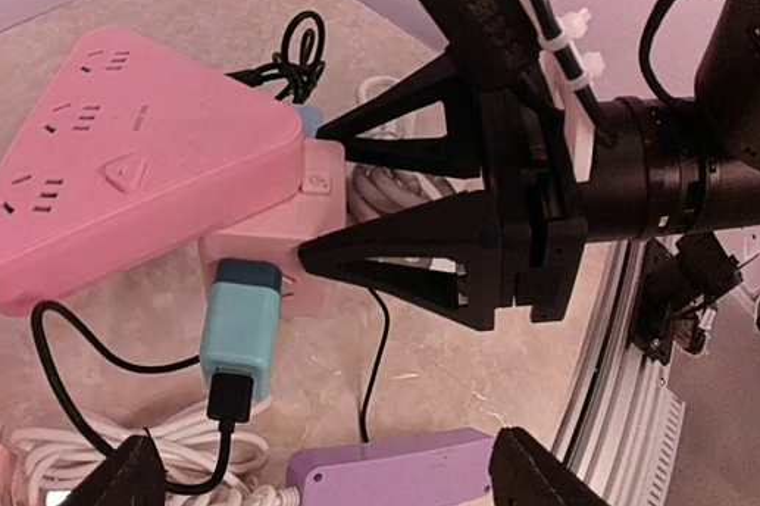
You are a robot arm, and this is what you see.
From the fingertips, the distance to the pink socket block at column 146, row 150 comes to 12.7 centimeters.
